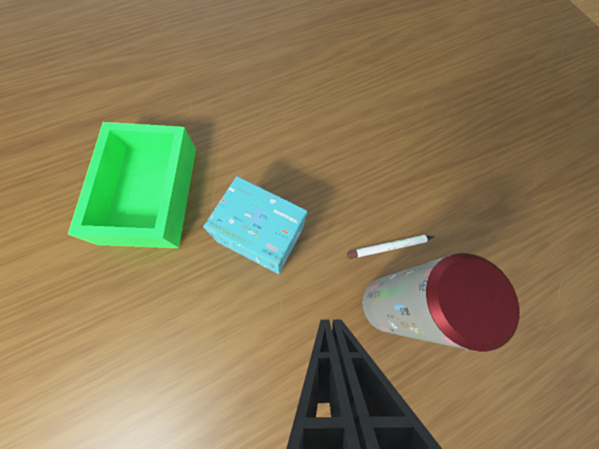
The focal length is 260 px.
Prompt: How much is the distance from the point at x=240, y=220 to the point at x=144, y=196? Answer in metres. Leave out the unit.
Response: 0.128

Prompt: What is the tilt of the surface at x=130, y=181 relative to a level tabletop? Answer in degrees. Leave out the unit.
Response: 0

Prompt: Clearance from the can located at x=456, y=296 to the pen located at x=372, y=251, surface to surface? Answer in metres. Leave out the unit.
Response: 0.027

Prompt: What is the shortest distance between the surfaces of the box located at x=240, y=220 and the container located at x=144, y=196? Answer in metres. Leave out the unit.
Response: 0.040

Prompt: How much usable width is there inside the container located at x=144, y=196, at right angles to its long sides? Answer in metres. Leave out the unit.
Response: 0.065

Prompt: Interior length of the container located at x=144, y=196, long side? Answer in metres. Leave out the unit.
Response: 0.103

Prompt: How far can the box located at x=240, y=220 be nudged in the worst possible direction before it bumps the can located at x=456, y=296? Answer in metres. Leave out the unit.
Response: 0.086

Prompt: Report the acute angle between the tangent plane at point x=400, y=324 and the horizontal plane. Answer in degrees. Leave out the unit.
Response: 90

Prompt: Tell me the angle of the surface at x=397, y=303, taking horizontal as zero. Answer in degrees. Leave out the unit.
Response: 90

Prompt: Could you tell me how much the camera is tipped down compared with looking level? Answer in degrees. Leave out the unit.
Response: 72

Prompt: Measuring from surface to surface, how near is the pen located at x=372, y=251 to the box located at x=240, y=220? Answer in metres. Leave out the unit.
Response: 0.054

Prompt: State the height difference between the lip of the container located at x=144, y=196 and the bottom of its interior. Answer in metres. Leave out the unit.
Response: 0.031

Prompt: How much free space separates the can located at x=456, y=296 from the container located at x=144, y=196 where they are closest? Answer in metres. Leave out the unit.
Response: 0.197

